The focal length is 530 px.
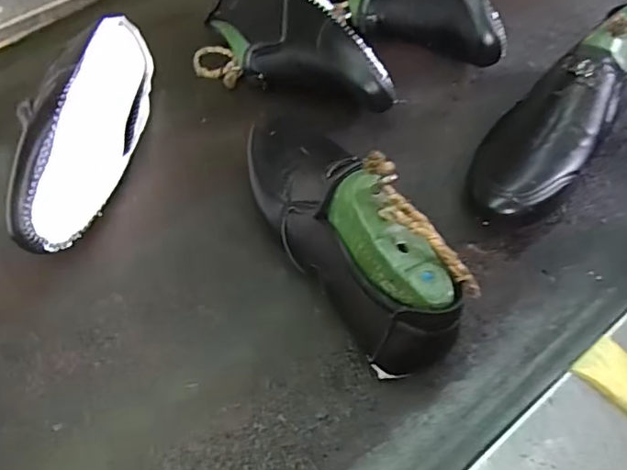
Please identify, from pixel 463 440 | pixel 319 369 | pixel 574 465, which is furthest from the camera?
pixel 319 369

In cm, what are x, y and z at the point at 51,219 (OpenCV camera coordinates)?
(-21.6, -1.2, 43.6)

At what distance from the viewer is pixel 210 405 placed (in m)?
0.37

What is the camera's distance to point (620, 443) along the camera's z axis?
0.993 feet

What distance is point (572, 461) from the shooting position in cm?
30.0

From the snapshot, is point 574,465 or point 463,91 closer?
point 574,465

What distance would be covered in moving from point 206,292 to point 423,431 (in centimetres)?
19.8

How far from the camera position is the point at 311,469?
13.56 inches

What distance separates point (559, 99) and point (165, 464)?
0.42 m

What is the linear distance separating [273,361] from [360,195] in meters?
0.14

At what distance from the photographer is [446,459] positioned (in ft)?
1.12

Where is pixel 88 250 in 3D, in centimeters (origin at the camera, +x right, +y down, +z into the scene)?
(-19.9, 1.3, 46.7)

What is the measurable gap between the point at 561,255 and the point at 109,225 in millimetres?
392

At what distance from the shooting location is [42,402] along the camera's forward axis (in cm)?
38.7

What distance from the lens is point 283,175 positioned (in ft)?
1.41

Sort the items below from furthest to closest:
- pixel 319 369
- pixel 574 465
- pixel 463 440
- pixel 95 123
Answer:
1. pixel 95 123
2. pixel 319 369
3. pixel 463 440
4. pixel 574 465

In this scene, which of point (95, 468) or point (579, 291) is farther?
point (579, 291)

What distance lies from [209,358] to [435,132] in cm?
30.6

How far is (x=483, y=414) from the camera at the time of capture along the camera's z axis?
1.169 feet

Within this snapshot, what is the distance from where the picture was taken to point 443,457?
1.126 ft

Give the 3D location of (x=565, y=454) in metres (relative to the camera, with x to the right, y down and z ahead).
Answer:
(0.146, 0.127, 0.302)

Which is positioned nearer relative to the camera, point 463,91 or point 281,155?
point 281,155

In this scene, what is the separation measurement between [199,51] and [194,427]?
448 mm
